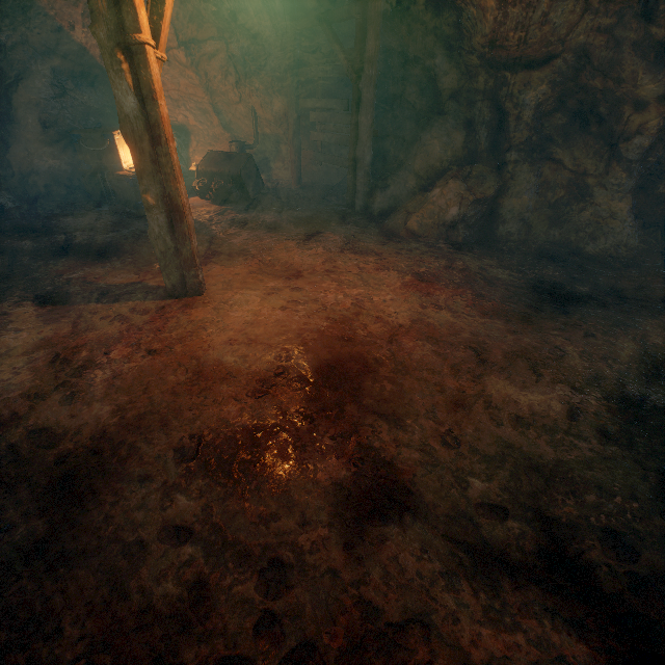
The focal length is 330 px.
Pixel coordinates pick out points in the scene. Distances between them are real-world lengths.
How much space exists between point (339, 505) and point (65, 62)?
13939mm

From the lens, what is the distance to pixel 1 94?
29.7 ft

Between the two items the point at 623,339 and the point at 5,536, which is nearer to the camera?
the point at 5,536

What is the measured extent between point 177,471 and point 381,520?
1.56m

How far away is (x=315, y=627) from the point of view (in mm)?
1774

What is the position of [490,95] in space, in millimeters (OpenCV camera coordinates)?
(3483, -5219, 7309)

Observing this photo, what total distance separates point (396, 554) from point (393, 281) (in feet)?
13.6

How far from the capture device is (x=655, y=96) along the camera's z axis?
587 centimetres

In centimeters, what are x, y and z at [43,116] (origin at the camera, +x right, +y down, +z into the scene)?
(-809, -603, 930)

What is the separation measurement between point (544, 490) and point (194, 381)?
3239mm

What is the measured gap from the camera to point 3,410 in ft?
10.2

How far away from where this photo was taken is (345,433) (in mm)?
2924

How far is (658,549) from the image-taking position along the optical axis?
84.0 inches

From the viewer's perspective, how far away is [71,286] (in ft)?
17.0

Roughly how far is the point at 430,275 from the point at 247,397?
3854 millimetres

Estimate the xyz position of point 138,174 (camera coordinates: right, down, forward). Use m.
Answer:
(-2.36, -1.93, 4.05)

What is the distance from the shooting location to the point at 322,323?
4.32 metres

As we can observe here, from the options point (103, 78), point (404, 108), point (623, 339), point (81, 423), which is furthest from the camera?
point (103, 78)

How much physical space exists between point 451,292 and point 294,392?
10.3 feet

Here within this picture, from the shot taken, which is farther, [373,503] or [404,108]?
[404,108]

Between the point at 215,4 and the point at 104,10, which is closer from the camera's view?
the point at 104,10

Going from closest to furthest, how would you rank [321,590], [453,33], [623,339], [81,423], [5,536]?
[321,590]
[5,536]
[81,423]
[623,339]
[453,33]

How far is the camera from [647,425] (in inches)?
117
